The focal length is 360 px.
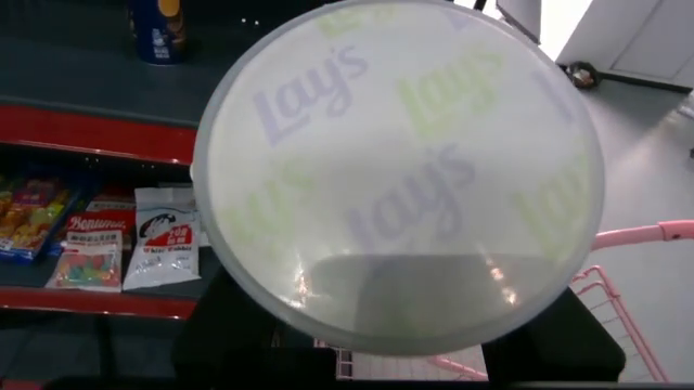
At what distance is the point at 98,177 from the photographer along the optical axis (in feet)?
2.64

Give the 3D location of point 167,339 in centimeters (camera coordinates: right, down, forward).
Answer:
(-48.3, 39.2, 98.0)

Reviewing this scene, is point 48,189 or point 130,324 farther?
point 130,324

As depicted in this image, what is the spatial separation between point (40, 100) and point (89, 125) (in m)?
0.06

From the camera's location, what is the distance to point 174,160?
1.277ft

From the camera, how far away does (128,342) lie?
976mm

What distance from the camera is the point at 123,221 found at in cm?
71.6

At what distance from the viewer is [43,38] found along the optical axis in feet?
1.57

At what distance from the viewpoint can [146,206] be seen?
2.427 ft

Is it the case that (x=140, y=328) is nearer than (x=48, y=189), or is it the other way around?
(x=48, y=189)

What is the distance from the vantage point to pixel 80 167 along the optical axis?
2.651ft

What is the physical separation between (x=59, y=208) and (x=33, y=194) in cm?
6.9

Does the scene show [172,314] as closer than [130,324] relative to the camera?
Yes

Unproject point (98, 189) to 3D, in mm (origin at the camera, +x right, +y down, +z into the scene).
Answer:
(-546, -19, 793)

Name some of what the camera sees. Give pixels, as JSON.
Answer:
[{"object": "chip can", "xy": [396, 172]}]

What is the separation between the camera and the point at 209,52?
20.33 inches

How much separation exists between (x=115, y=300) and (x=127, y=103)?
448mm

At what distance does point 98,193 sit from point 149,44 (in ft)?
1.61
